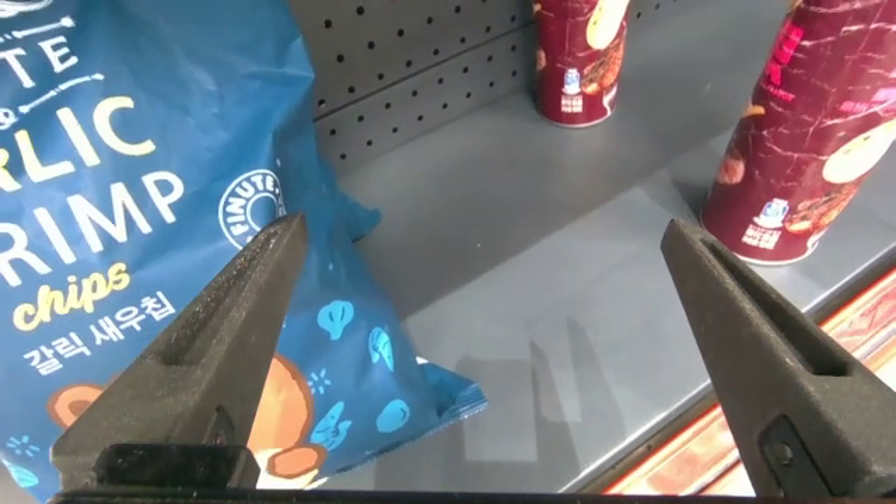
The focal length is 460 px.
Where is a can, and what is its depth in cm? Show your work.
Pixel: (580, 55)
Edge pixels: (536, 63), (620, 63)
Apparent span = 620 - 536 = 84 px
True span ≈ 6.4 cm
Depth = focal length · true span / apparent span = 460 · 6.4 / 84 = 35.0 cm
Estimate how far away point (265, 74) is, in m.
0.195
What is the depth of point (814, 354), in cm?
8.3
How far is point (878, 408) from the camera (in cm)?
7.2
